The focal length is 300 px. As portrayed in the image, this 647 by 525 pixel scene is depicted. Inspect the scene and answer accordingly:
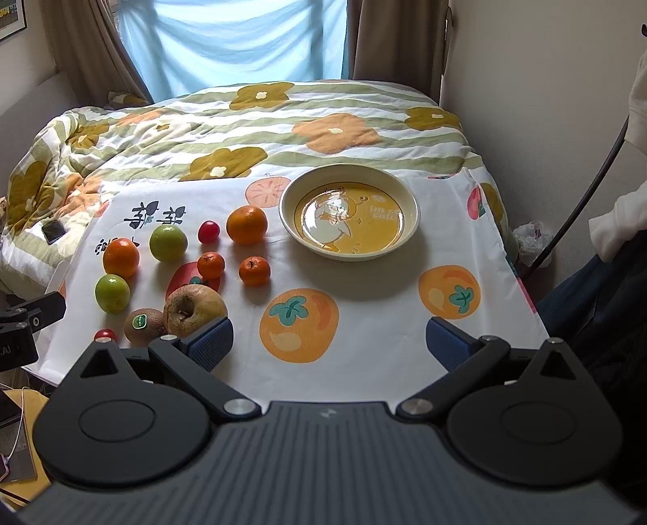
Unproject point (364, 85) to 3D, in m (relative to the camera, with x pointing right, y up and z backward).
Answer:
(0.169, 0.739, -1.217)

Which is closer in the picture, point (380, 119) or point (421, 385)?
point (421, 385)

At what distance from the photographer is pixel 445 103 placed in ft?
4.454

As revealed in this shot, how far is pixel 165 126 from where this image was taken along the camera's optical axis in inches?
41.07

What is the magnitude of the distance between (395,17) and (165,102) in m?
1.209

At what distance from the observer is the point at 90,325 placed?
319mm

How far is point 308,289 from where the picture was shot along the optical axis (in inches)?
14.59

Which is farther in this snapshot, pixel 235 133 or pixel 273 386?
pixel 235 133

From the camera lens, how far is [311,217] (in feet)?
1.451

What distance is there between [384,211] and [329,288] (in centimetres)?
15.9

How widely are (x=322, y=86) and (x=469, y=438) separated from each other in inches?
54.82

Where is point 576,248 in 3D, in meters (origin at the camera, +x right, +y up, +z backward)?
(0.715, 0.000, -0.645)

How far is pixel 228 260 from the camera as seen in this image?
0.399 m

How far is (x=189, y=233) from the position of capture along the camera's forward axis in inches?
17.08

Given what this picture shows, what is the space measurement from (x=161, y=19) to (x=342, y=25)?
102.5 cm

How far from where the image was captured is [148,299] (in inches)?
13.96

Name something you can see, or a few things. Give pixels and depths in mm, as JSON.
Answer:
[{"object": "brownish apple", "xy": [194, 309], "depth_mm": 285}, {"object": "bowl", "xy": [409, 198], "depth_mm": 438}, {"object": "wall", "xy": [546, 101], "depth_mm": 670}]

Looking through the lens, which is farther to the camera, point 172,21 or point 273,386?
point 172,21
